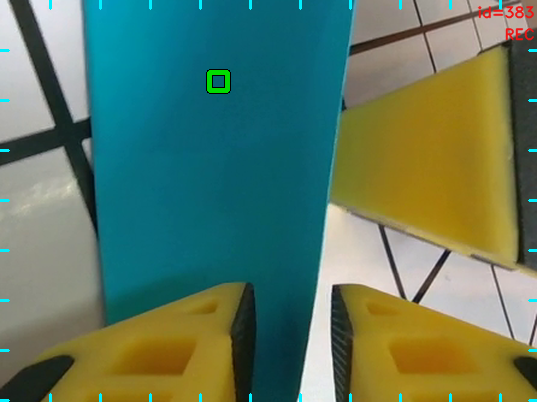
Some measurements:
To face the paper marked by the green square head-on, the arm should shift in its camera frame up.
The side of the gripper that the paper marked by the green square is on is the left.
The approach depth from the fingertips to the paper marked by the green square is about 4.1 cm.
